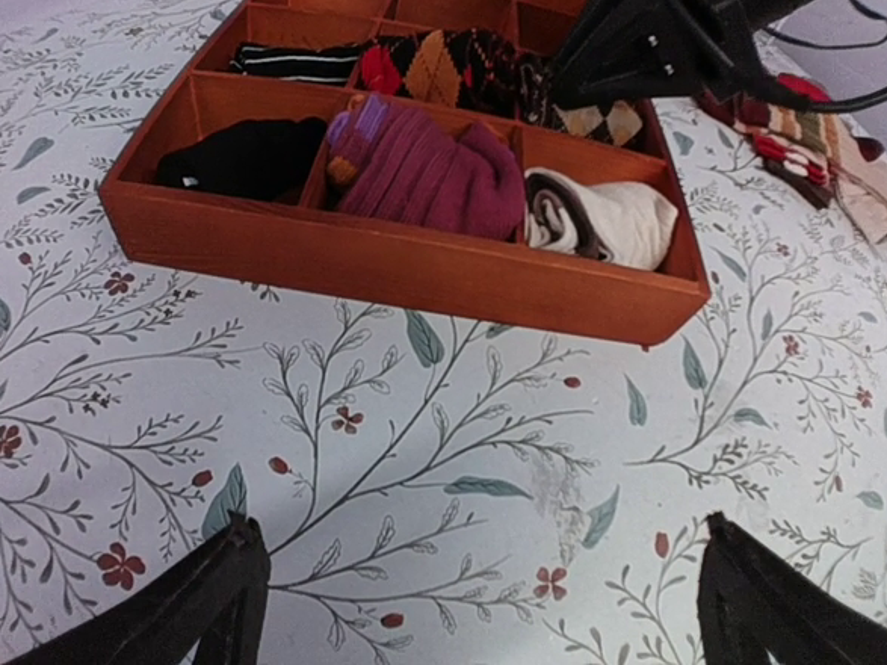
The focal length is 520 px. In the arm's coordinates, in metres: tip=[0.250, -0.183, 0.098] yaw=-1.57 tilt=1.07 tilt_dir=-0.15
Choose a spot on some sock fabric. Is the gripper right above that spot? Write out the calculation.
Sock fabric: at (620, 222)
Going straight down, the gripper lands at: (415, 578)
Error right in the picture ≈ 0.080 m
Error up in the picture ≈ 0.148 m
Picture right, in the arm's axes = (cos(yaw), sin(yaw)) = (cos(-1.57), sin(-1.57)) = (0.001, -1.000)
Picture up, in the arm's axes = (-sin(yaw), cos(yaw)) = (1.000, 0.001)
Move = error right × picture right + error up × picture up = 0.080 × (0.001, -1.000) + 0.148 × (1.000, 0.001) = (0.148, -0.080) m
Target = tip + move = (0.250, -0.183) + (0.148, -0.080) = (0.398, -0.263) m
Length of the move = √(0.148² + (-0.080)²) = 0.168 m
Lined up (within 0.02 m)? 0.168 ≥ 0.02, so no
